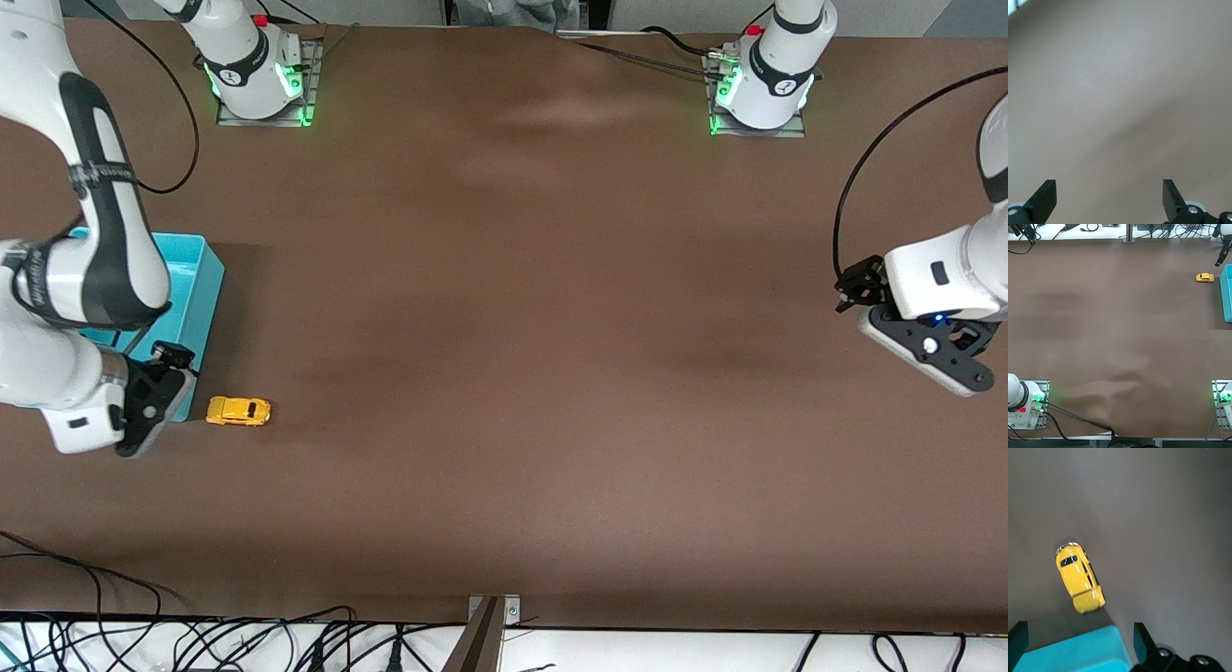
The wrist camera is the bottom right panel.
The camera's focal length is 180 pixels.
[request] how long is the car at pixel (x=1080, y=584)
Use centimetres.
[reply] 10.6 centimetres
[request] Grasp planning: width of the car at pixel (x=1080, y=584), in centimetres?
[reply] 4.5 centimetres
